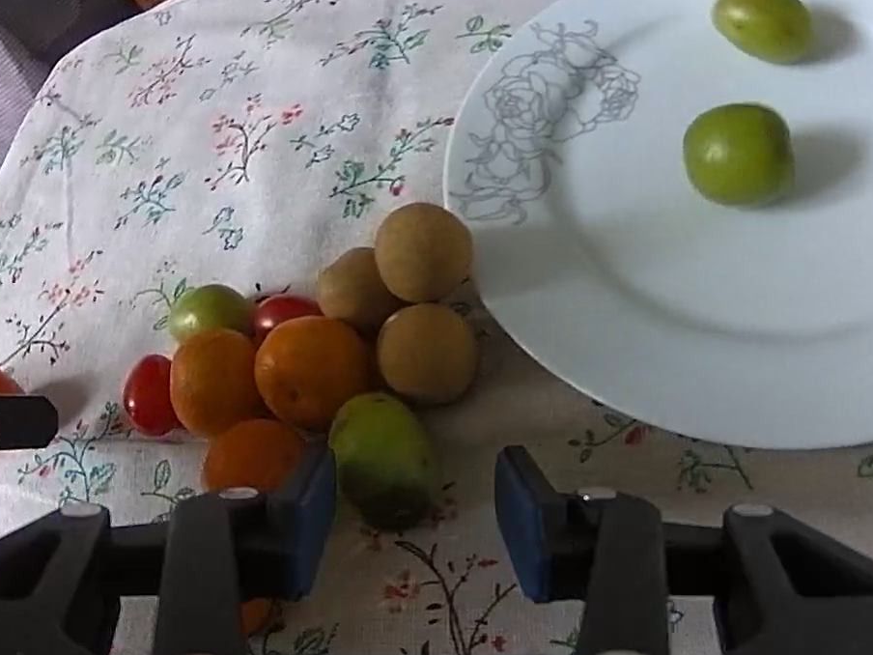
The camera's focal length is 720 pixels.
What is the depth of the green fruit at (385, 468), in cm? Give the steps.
Real size ≈ 3.5 cm
Endpoints: (367, 394), (401, 529)
Size in the image = √((401 - 367)² + (529 - 394)²) = 139 px
Depth = focal length × real size / size in the image = 720 × 3.5 / 139 = 18.1 cm
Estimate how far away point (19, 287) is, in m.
0.317
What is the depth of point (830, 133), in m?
0.197
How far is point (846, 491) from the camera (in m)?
0.145
